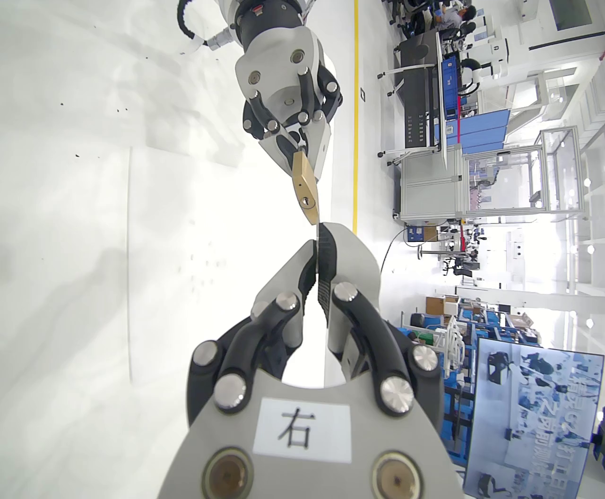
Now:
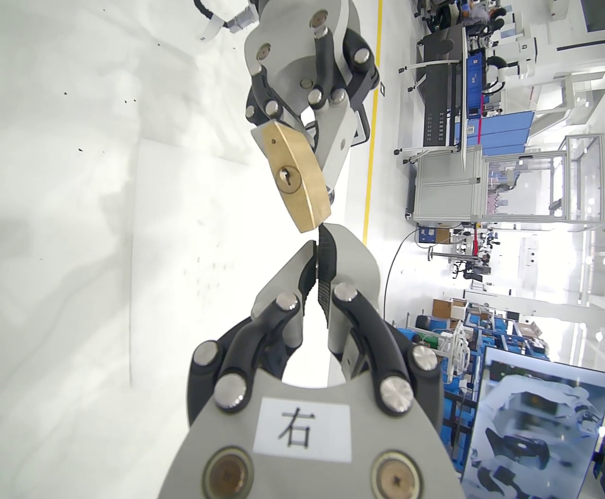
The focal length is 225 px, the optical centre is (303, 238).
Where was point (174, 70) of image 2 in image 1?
[162, 81]
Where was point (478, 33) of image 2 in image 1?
[451, 37]
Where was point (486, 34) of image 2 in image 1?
[459, 38]
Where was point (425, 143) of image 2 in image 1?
[407, 145]
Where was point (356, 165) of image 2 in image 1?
[340, 170]
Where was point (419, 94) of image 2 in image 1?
[398, 98]
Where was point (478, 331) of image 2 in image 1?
[471, 326]
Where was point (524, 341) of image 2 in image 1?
[517, 332]
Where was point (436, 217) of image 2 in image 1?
[423, 216]
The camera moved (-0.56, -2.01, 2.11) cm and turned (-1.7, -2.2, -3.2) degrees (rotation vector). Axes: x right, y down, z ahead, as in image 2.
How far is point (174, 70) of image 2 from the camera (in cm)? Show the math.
Same point in image 1: (162, 81)
Lens distortion: too large to triangulate
Depth by eye ≈ 26.3 cm
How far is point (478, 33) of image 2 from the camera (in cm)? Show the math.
Same point in image 1: (451, 37)
Lens distortion: too large to triangulate
Depth by eye ≈ 284.8 cm
